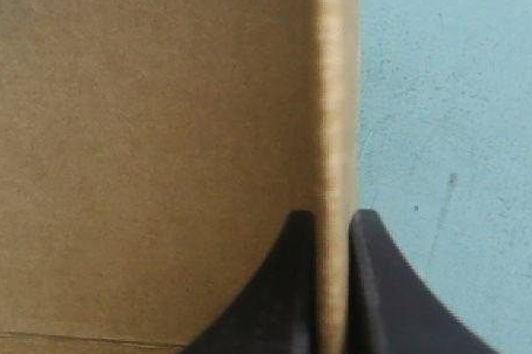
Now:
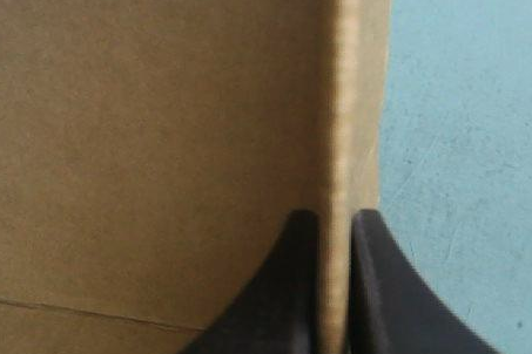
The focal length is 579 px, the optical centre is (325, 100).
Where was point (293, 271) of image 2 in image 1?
on the gripper
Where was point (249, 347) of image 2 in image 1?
on the gripper
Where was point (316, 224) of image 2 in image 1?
on the gripper
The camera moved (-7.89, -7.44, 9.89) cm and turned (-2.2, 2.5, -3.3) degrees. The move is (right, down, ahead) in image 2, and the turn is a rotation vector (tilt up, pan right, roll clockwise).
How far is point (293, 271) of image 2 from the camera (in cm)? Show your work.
Match in image 1: it moves with the camera, so can't triangulate
Estimated depth ≈ 9.2 cm
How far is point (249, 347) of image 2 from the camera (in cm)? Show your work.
Match in image 1: it moves with the camera, so can't triangulate
Estimated depth ≈ 7.2 cm
